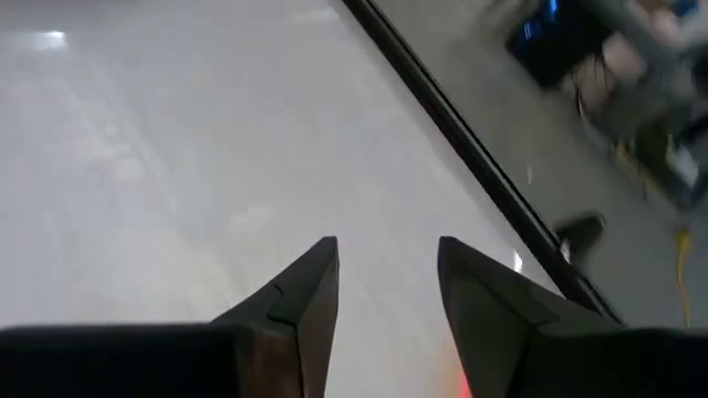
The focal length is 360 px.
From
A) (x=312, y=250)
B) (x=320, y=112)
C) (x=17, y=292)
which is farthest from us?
(x=320, y=112)

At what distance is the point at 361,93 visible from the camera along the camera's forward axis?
1.078 feet

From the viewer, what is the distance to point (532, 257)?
323 millimetres

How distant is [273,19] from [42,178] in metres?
0.23

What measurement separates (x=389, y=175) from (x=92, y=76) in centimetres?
21.4

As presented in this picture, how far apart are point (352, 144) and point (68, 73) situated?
192mm

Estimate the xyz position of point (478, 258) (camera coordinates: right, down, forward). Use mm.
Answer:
(30, 14, 88)

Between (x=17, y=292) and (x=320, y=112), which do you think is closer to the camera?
(x=17, y=292)

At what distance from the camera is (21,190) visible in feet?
0.59

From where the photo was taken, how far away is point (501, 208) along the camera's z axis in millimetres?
338

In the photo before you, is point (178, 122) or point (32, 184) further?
point (178, 122)

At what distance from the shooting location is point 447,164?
0.33 metres

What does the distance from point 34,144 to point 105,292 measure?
0.09m

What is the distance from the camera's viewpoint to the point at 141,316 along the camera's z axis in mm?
175

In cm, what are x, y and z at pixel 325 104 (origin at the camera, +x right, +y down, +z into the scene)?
(-2.3, -8.0, 30.2)

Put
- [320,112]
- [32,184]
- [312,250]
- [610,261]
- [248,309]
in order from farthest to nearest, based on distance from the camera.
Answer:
[610,261] > [320,112] > [32,184] > [312,250] > [248,309]

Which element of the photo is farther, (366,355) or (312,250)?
(366,355)

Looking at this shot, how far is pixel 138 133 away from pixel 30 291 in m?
0.10

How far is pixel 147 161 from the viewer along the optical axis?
213mm

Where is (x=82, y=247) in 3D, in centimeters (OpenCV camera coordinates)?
(-13.5, 2.4, 17.8)

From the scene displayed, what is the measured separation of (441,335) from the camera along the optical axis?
0.797 feet

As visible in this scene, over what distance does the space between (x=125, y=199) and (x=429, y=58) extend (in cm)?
37.2

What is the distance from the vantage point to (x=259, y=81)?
283 millimetres
